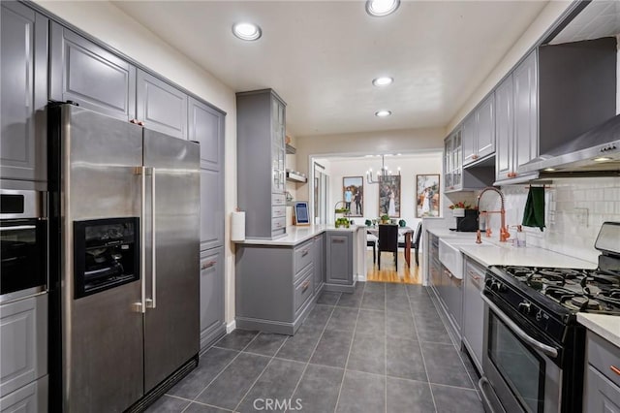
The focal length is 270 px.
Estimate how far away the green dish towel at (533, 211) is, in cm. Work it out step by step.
Edge pixels: (535, 186), (533, 227)
Real size ≈ 34.3 cm
Apparent size = √((535 − 533)² + (227 − 186)²) = 41 px
Depth = focal length × real size ÷ apparent size = 270 × 34.3 ÷ 41 = 225.9 cm
